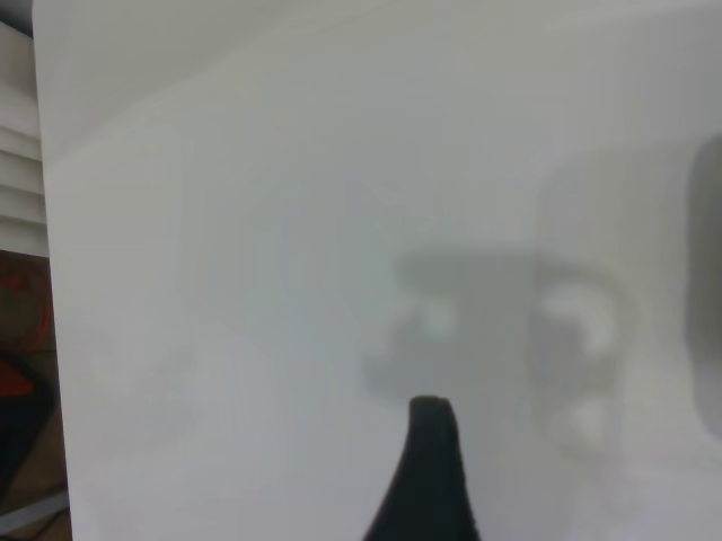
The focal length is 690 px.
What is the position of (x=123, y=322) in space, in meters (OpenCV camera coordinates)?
(-0.185, 0.033, 0.526)

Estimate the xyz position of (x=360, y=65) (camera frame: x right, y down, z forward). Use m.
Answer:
(-0.006, -0.152, 0.494)

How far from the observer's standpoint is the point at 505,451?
18.13 inches

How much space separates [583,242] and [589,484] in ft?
0.513

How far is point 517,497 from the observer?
45.8 cm

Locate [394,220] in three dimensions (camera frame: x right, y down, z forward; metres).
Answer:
(0.018, -0.041, 0.484)

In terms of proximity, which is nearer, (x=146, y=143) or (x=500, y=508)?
(x=500, y=508)

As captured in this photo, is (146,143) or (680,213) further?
(146,143)

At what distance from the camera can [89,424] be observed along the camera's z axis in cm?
52.8

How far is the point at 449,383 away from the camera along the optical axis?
1.545 feet

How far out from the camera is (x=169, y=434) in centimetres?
51.4

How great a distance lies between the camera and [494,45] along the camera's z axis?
1.555 ft

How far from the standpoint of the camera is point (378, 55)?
1.612 feet

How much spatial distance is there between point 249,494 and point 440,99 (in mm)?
311

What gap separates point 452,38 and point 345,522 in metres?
0.344

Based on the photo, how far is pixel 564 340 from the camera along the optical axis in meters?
0.455

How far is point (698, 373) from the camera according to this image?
0.437 m

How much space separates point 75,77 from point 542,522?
1.551 feet

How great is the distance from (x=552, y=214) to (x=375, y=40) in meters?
0.176

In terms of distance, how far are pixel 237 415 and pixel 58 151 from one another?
0.820 ft
